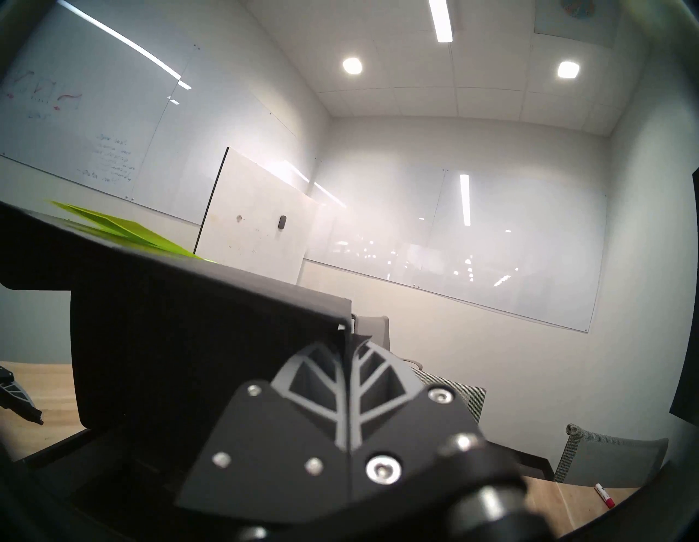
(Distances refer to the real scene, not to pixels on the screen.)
The estimated distance from the spot at (227, 258) to the spot at (568, 59) is 10 feet.
Straight-line distance, the spot at (536, 278) to the spot at (266, 225): 8 feet.
Looking at the spot at (536, 278) and the spot at (393, 123), the camera sits closer to the spot at (536, 278).
For the spot at (316, 80) versus the spot at (227, 258), closer to the camera is the spot at (227, 258).
Looking through the camera, the spot at (568, 59) is about 5 feet away.
